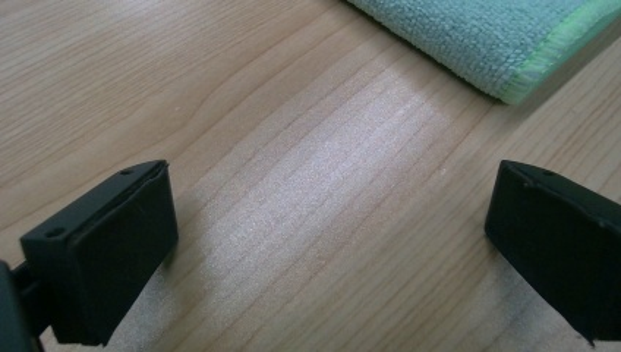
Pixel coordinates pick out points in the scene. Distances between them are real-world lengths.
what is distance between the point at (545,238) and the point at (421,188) 1.5 in.
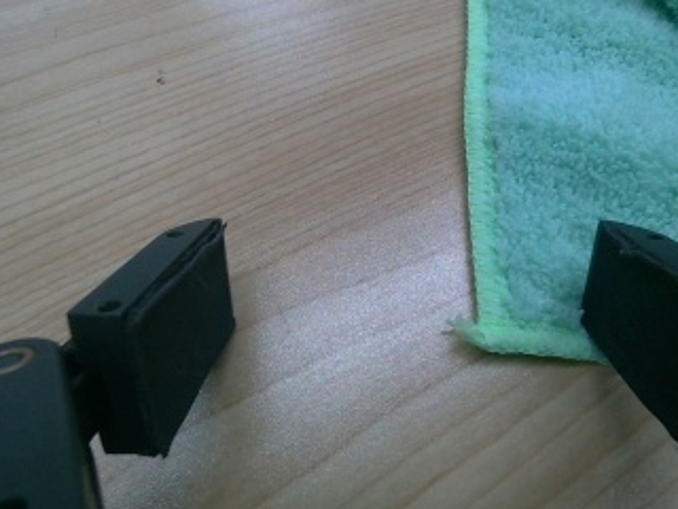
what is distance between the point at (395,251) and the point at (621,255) 1.9 in.
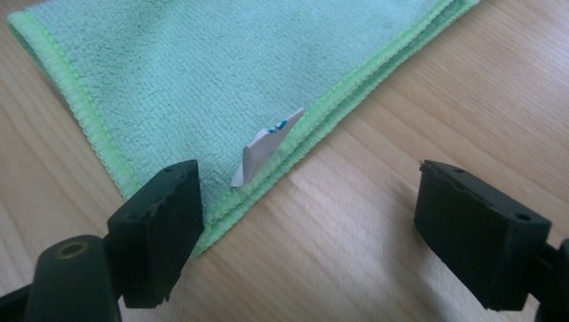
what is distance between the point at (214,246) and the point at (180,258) 1.0 in.
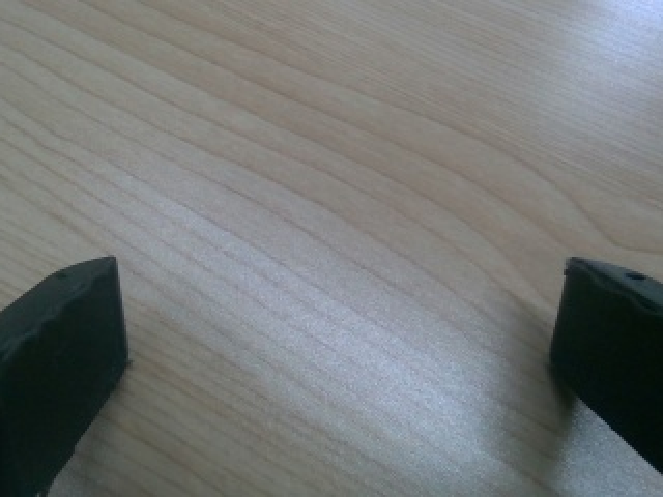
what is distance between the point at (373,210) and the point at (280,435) 2.2 in.
